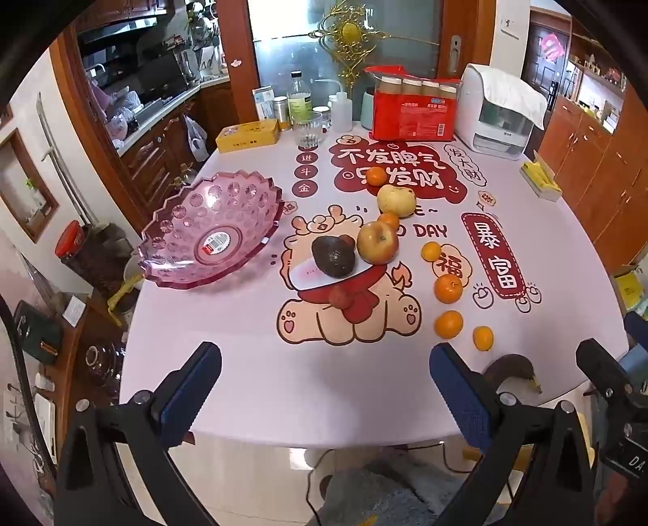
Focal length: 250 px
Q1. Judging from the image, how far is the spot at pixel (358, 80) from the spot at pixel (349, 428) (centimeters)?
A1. 89.1cm.

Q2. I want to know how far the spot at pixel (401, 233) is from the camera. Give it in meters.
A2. 0.424m.

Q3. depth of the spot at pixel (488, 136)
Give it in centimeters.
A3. 54.0cm.

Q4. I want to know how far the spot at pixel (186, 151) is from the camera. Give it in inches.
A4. 59.9in.

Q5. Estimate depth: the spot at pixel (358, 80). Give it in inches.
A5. 24.4in.

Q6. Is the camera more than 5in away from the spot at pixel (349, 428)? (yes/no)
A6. Yes.

